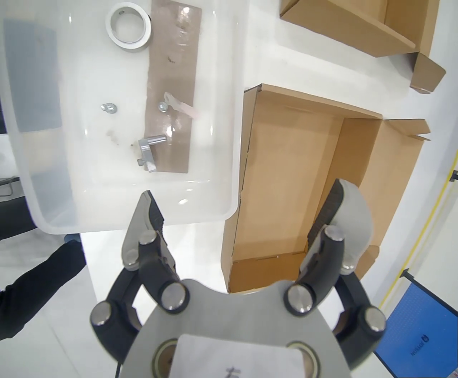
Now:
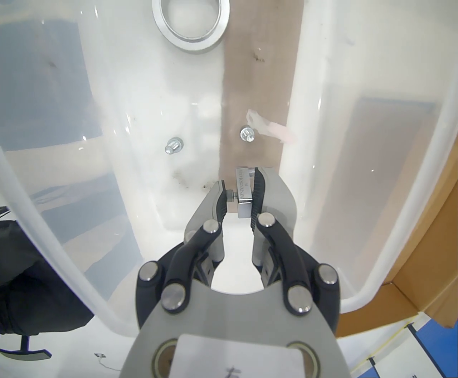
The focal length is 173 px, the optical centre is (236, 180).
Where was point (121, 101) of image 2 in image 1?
[76, 73]
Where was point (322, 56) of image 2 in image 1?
[211, 65]
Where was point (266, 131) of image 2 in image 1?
[179, 108]
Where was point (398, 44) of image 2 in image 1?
[260, 63]
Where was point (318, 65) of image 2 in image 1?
[210, 70]
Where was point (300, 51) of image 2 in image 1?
[198, 60]
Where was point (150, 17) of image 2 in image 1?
[103, 26]
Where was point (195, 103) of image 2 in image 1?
[128, 82]
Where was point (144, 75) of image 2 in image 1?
[94, 59]
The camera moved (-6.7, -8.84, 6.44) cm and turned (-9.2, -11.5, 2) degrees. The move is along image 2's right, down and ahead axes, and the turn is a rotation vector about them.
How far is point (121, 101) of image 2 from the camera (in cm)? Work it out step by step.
Same point in image 1: (76, 73)
Lens distortion: too large to triangulate
Depth by eye ≈ 13.3 cm
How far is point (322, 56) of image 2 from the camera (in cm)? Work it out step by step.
Same point in image 1: (211, 65)
Lens distortion: small
With the camera's turn undone = (211, 65) rotated by (9.2, 11.5, -2) degrees = (240, 22)
Disparity in x = 240 - 322 = -82 px
Pixels from centre = 240 - 236 = 4 px
Depth = (focal length × move right - pixels from centre × move ahead) / disparity = (173 × (-6.7) - 4 × 6.44) / (-82) = (-1159.1 - 25.76) / (-82) = -1184.86 / (-82) = 14.4 cm
